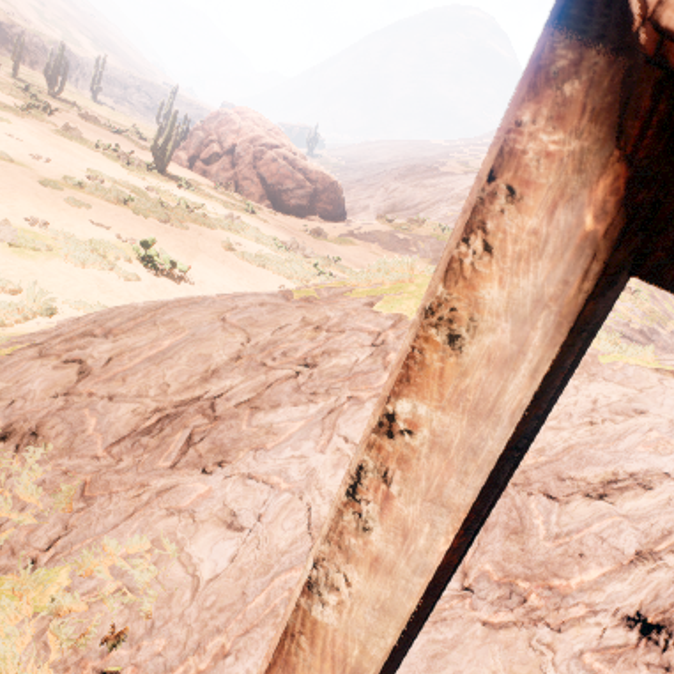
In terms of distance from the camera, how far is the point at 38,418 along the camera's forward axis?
170 inches

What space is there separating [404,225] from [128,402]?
33163mm

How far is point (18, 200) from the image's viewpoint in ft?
42.0

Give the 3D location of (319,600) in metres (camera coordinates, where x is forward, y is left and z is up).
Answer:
(1.08, 0.04, -0.52)

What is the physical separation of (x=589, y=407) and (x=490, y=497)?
2877mm

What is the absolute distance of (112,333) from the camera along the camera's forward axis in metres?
4.98

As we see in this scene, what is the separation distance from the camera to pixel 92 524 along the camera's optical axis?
357 centimetres

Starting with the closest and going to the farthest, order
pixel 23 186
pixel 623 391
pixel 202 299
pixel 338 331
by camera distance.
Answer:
pixel 623 391 < pixel 338 331 < pixel 202 299 < pixel 23 186

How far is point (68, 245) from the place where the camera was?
10596mm

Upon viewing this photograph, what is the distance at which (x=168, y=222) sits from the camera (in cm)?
1789

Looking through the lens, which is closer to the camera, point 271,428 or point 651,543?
point 651,543

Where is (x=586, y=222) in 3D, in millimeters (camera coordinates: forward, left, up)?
(763, -326, 147)

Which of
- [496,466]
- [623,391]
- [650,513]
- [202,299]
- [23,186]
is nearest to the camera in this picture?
[496,466]

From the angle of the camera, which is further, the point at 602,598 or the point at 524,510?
the point at 524,510

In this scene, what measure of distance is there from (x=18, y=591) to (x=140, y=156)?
31794mm

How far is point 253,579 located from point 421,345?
8.46 feet

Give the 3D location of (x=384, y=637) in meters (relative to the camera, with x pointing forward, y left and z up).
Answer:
(1.00, -0.09, -0.55)

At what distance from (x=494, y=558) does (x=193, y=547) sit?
5.58 feet

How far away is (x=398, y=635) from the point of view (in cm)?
99

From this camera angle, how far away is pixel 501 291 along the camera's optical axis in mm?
831

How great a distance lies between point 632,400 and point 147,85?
8201 centimetres

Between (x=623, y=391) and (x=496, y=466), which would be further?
(x=623, y=391)

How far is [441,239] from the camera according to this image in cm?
3563
